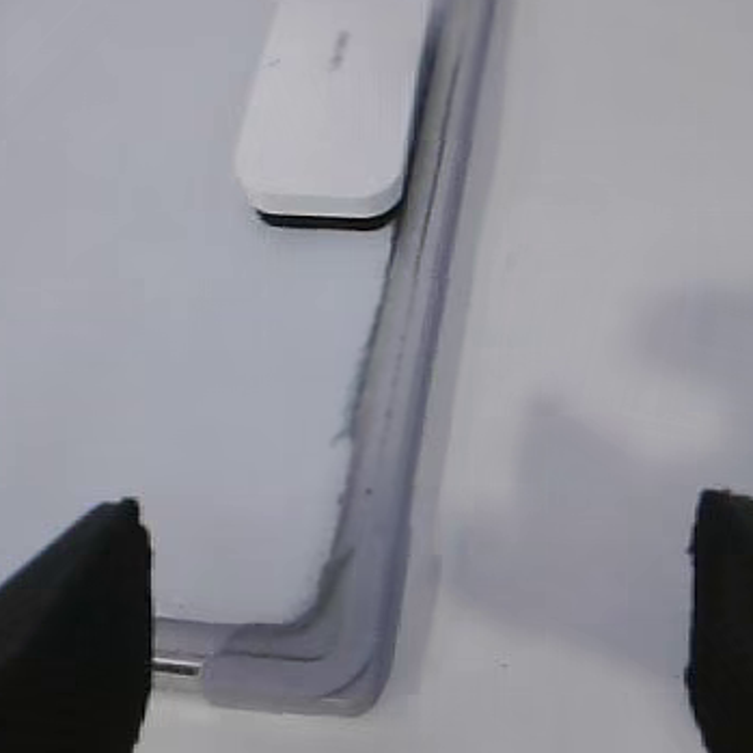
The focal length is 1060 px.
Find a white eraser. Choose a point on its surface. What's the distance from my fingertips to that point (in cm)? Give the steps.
Where the fingertips would meet: at (415, 564), depth ≈ 12.1 cm
White eraser: at (322, 156), depth ≈ 39.4 cm
Forward = object depth − fingertip depth = 39.4 − 12.1 = 27.3 cm
Right of the fingertips ≈ -3.7 cm
Down from the fingertips ≈ -9.5 cm
Straight-line distance = √(forward² + right² + down²) = √(27.3² + (-3.7)² + (-9.5)²) = 29.1 cm
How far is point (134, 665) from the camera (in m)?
0.114
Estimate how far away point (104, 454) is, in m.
0.352
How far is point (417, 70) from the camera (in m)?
0.418
